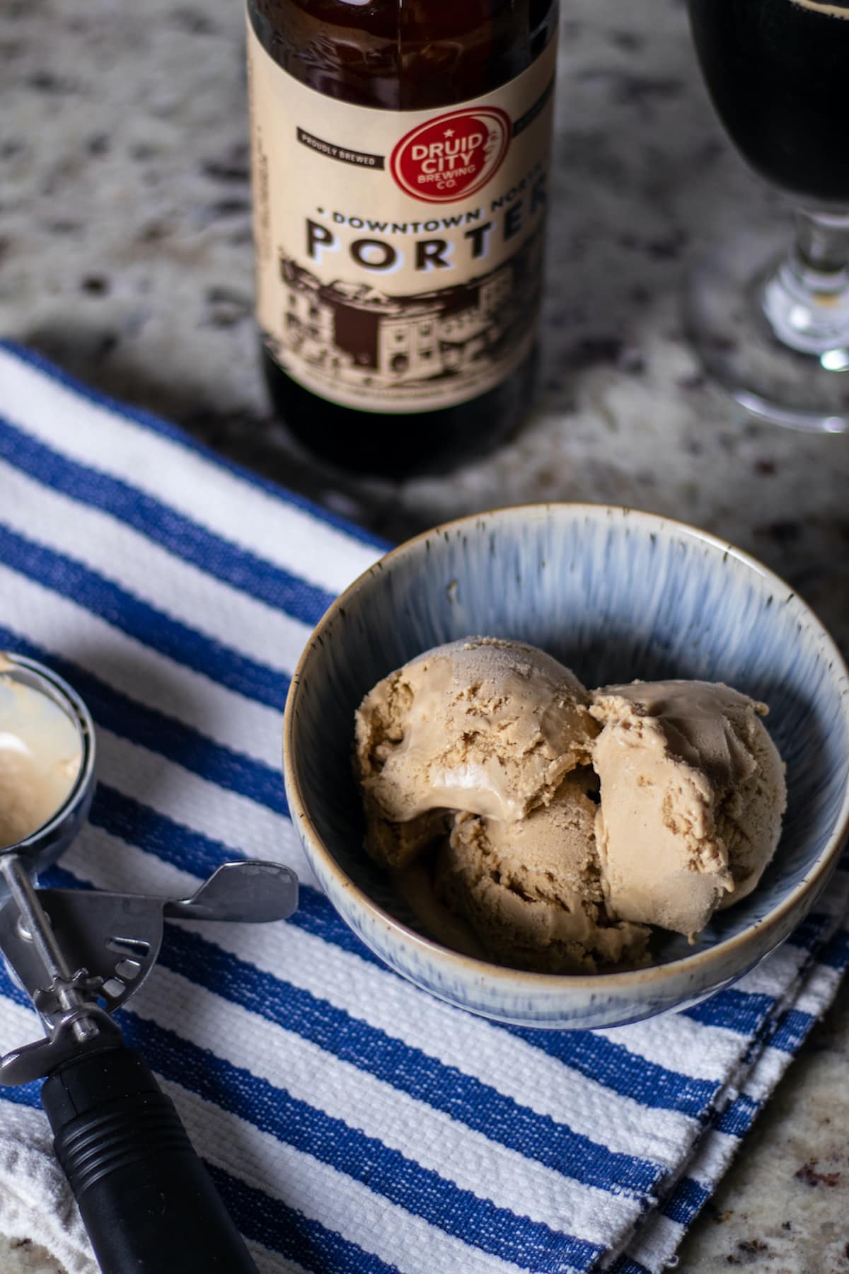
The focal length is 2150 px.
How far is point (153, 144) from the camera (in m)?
0.666
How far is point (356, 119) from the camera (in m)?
0.481
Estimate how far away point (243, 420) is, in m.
0.600
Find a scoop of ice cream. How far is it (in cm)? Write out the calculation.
Position in the image: (683, 799)
Edge pixels: (683, 931), (685, 681)
Span in the image = √((685 - 683)² + (931 - 681)²) = 250 px
Physical span ≈ 5.2 cm
Distance = focal length · physical span / span in the image = 2150 · 5.2 / 250 = 44.7 cm
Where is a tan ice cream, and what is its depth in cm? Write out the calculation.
Position in the image: (549, 813)
Edge pixels: (358, 775), (778, 832)
Span in the image = √((778 - 358)² + (832 - 775)²) = 424 px
Physical span ≈ 8.9 cm
Distance = focal length · physical span / span in the image = 2150 · 8.9 / 424 = 45.1 cm
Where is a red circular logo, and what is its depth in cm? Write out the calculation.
Position in the image: (452, 154)
Edge pixels: (397, 182), (509, 122)
Span in the image = √((509 - 397)² + (182 - 122)²) = 127 px
Physical span ≈ 2.9 cm
Distance = focal length · physical span / span in the image = 2150 · 2.9 / 127 = 49.1 cm
